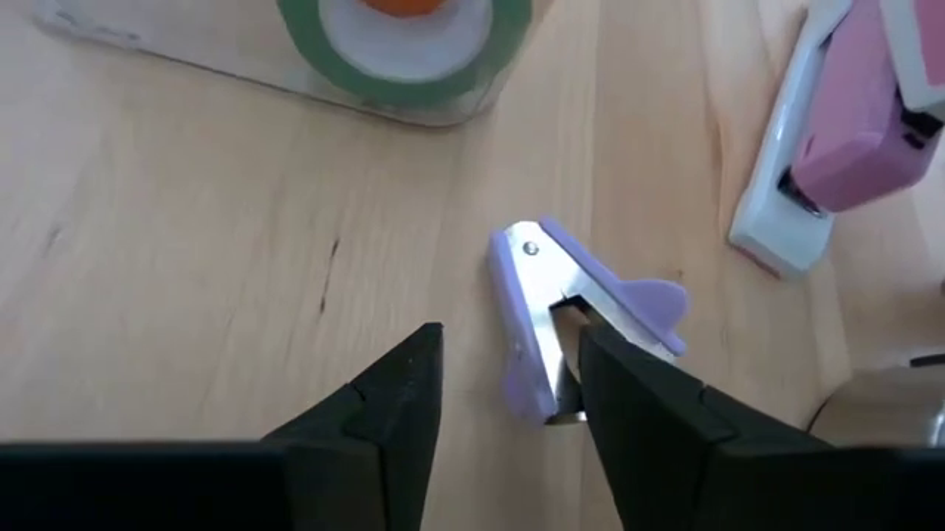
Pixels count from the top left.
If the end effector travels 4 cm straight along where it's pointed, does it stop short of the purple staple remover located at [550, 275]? no
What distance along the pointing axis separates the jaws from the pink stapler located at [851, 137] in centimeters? 4.4 cm
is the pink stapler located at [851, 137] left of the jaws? no
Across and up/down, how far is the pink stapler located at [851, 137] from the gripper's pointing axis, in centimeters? right: 9.9 cm and up: 4.2 cm
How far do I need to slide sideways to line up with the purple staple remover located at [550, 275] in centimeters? right: 1.0 cm
